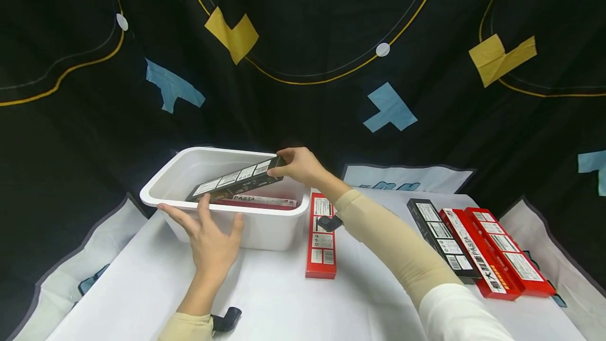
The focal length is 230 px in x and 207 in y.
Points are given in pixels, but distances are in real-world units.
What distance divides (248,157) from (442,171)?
614mm

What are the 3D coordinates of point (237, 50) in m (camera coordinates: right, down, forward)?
(-0.168, -0.311, 0.538)

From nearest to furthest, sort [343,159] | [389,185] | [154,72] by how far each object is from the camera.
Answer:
[154,72], [343,159], [389,185]

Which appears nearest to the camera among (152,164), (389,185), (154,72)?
(154,72)

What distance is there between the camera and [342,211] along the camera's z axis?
414 mm

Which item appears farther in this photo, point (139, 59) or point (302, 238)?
point (302, 238)

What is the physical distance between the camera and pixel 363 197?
404 mm

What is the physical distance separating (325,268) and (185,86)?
0.585m

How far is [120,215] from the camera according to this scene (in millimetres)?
515

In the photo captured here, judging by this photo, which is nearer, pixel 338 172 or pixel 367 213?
pixel 367 213

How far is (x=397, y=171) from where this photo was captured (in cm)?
75.1

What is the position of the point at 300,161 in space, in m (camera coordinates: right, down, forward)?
(-0.018, -0.020, 0.470)

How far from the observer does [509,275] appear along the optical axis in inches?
20.94

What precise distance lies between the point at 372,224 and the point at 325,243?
0.698 ft

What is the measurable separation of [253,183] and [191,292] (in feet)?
0.832

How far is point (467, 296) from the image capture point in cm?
28.3

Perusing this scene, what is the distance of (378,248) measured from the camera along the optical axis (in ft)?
1.231

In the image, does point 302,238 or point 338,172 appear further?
point 338,172

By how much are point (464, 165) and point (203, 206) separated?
0.744 m

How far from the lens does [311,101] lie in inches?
22.56

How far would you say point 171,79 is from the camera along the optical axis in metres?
0.547

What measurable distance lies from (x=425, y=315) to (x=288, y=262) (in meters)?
0.324

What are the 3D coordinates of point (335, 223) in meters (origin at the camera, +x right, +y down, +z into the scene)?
(0.050, 0.116, 0.447)
